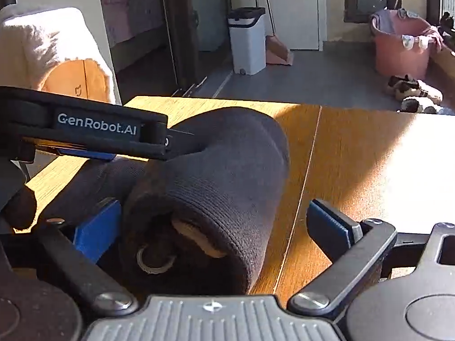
- If one sentence says the pink tub at (389, 25) is not left of centre and another says the pink tub at (389, 25) is not right of centre, which sentence is correct, the second or the first?
- the first
- After the wrist spins the camera 360 degrees about its viewing axis, where does the pink tub at (389, 25) appear, left or right?
- right
